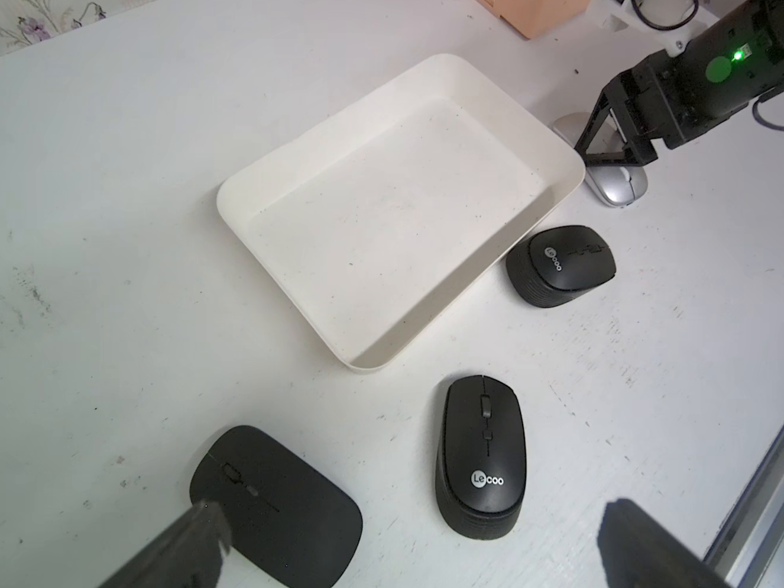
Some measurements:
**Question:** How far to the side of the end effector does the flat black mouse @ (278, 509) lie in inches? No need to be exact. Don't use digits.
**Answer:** left: three inches

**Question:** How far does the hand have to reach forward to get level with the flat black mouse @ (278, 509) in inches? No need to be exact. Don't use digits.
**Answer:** four inches

